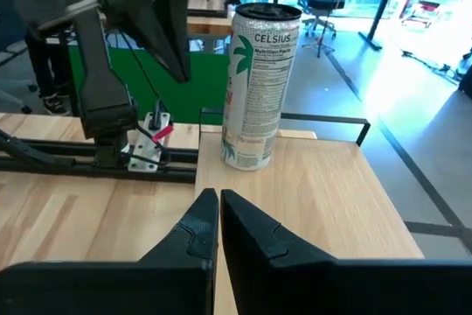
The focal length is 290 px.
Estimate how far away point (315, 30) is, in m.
4.01
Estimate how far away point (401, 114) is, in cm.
240.5
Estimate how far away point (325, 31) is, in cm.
384.2
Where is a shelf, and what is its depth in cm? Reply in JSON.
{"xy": [316, 197], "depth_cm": 28.4}
